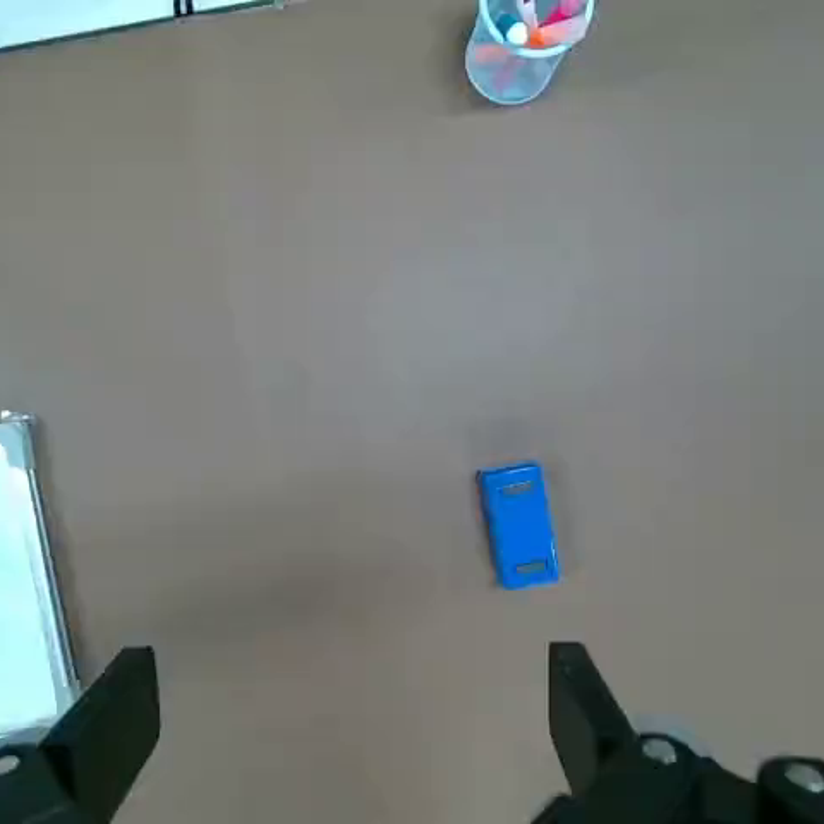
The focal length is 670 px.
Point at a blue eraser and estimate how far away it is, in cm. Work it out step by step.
Position in the image: (514, 490)
Endpoints: (509, 467), (528, 584)
Size in pixels = sqrt((528 - 509)^2 + (584 - 467)^2) = 119 px
True size: about 10.9 cm
Distance from the camera = focal length * true size / size in pixels = 670 * 10.9 / 119 = 61.4 cm
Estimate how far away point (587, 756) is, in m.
0.11
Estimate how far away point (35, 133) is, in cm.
60.0
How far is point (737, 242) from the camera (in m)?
0.62
